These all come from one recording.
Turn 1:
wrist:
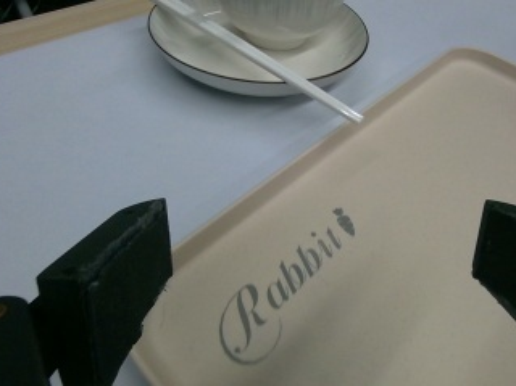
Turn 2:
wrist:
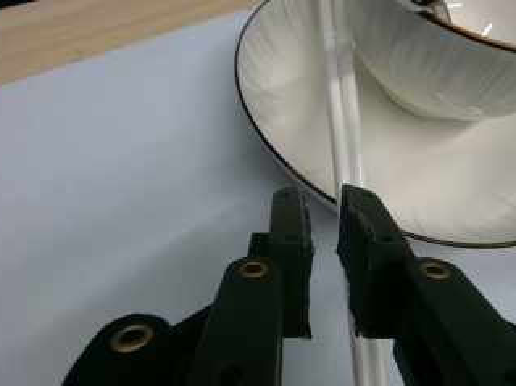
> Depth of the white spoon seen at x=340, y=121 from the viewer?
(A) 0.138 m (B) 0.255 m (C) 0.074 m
A
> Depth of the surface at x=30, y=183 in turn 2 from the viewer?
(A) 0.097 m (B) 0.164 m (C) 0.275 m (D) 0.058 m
B
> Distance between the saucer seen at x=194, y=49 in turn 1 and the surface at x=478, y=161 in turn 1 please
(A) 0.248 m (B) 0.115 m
A
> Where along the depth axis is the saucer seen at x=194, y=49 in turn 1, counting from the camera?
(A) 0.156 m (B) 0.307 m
B
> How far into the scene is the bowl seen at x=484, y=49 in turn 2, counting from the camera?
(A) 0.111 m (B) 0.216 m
A
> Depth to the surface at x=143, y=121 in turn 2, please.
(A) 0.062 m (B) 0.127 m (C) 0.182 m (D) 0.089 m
C
